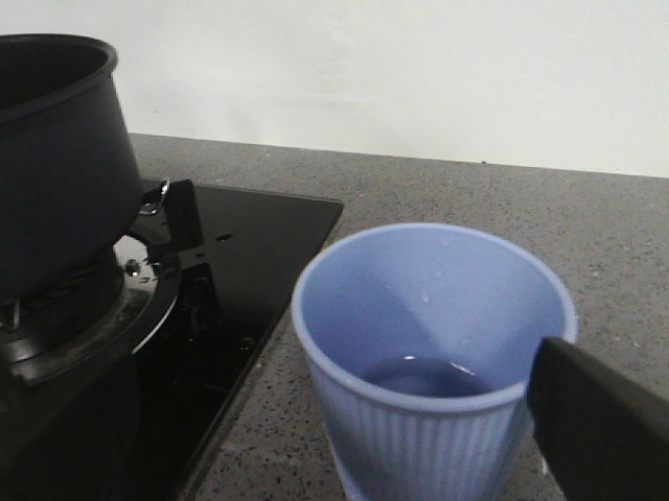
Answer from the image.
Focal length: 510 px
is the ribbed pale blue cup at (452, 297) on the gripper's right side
yes

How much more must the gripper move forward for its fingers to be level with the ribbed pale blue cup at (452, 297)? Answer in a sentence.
The ribbed pale blue cup at (452, 297) lies ahead of the gripper tips, along the gripper axis, by 7.3 centimetres.

